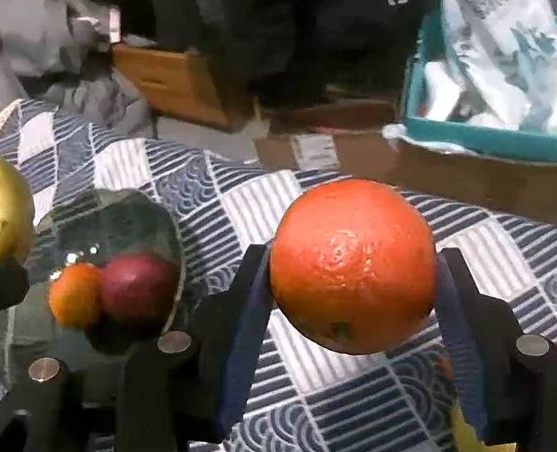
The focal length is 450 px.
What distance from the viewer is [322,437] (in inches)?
12.53

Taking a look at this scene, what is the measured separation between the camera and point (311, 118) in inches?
34.38

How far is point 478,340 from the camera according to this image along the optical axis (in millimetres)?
77

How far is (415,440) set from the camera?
30.6 cm

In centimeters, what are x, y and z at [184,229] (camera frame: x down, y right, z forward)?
(0.6, -9.7, 45.7)

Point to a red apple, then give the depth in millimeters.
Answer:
(139, 286), 366 millimeters

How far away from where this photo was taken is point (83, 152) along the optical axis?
0.552 meters

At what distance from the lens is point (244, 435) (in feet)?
1.053

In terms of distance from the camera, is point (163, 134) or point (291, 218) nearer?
point (291, 218)

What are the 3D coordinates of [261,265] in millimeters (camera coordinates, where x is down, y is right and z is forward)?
(10, -4, 114)

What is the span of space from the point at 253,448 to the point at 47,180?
441mm

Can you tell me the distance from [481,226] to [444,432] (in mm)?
183

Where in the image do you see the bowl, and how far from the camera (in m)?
[154,237], 0.457 m

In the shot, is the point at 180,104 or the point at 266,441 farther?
the point at 180,104

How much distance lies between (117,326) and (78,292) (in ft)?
0.173

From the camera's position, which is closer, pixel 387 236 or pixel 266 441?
pixel 387 236

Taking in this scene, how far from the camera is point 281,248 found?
11.5 centimetres

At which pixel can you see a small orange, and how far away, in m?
[75,295], 0.382 m

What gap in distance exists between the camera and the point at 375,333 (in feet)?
0.354

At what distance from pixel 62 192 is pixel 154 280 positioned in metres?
0.253
